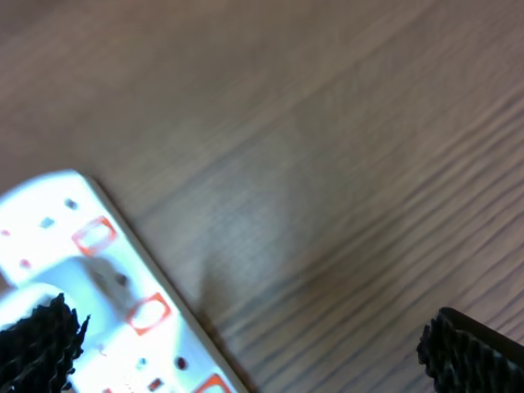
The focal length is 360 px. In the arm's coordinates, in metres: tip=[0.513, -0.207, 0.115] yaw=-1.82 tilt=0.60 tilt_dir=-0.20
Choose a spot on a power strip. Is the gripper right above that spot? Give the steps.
Power strip: at (59, 240)
Where the gripper would land: (268, 287)
Gap right in the image: about -0.118 m
Gap up in the image: about 0.026 m
Image right, in the arm's axes = (cos(yaw), sin(yaw)) = (cos(-1.82), sin(-1.82)) = (-0.247, -0.969)
Image up, in the arm's axes = (-sin(yaw), cos(yaw)) = (0.969, -0.247)
Move = gap right * image right + gap up * image up = -0.118 * (-0.247, -0.969) + 0.026 * (0.969, -0.247) = (0.054, 0.108) m
New position = tip + move = (0.513, -0.207) + (0.054, 0.108) = (0.567, -0.099) m
Distance to move = sqrt(0.054^2 + 0.108^2) = 0.121 m
Lined up (within 0.02 m)? 0.121 >= 0.02, so no
